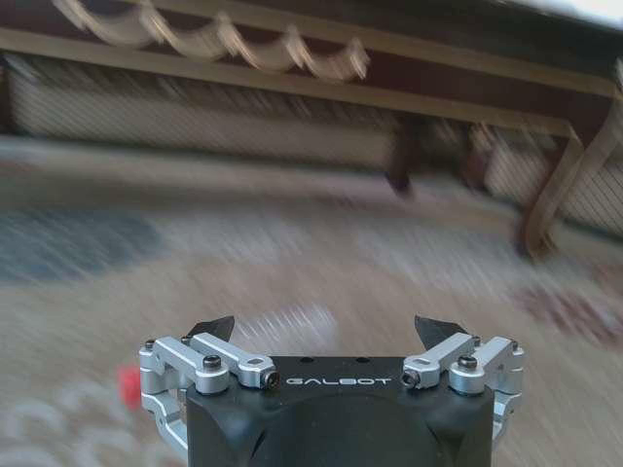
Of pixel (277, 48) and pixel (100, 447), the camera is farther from pixel (277, 48).
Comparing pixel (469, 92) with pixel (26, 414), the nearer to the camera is pixel (26, 414).
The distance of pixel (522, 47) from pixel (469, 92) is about 134 millimeters.
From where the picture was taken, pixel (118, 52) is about 607 millimeters away.
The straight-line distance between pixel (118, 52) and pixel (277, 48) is 258 millimeters.
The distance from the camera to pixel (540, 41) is 759 millimeters.
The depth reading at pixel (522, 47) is 758 millimeters.
